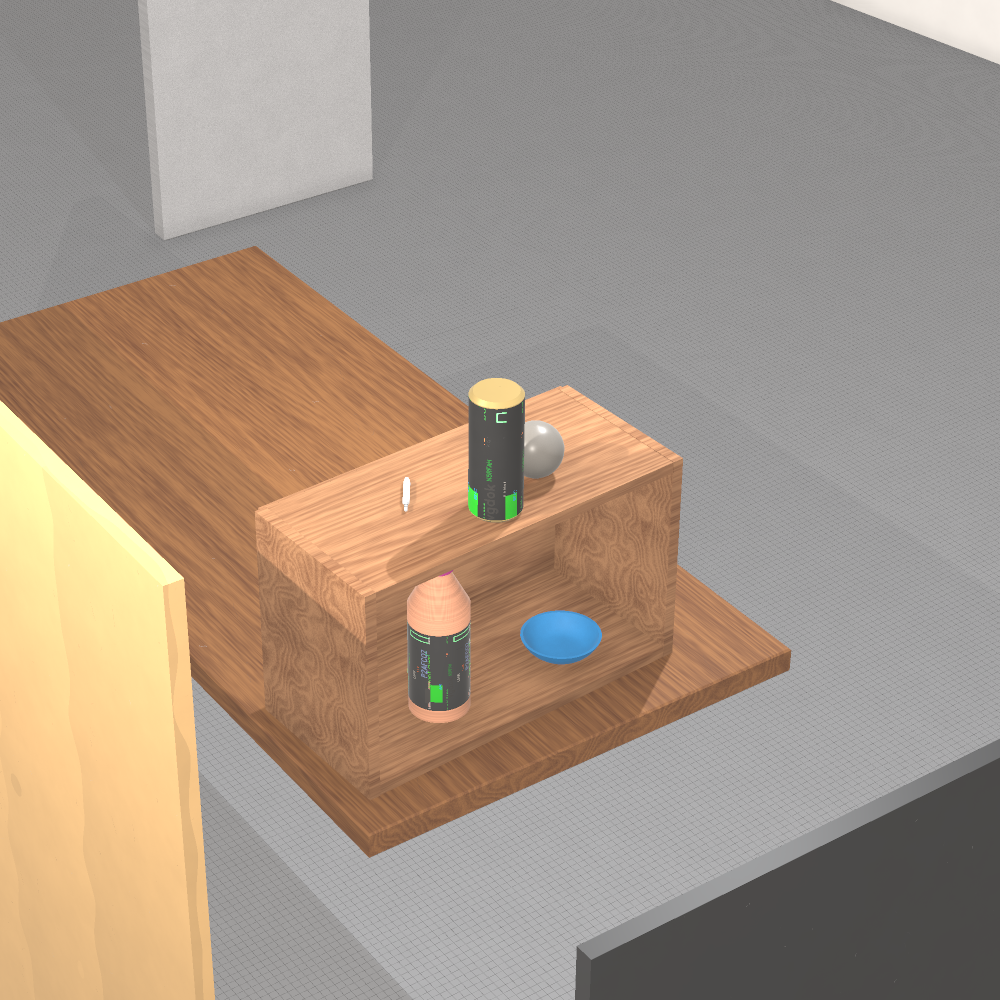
Prompt: Along the viewing direction, how far away is the bowl seen at (560,636)? Report lengths in centimetres. A rough figure will do.
Response: 264 cm

Prompt: how far apart the bowl seen at (560,636) and pixel (341,577)
Report lengths in centimetres. A rough figure will do.
Response: 38 cm

Prompt: The bottle seen at (439,650) is how far from the camera? Report lengths in centimetres. A rough figure will do.
Response: 248 cm

Prompt: What's the 3D distance the bottle seen at (439,650) to the can seen at (496,449)? Report lengths in centimetres. A rough figure will do.
Response: 23 cm

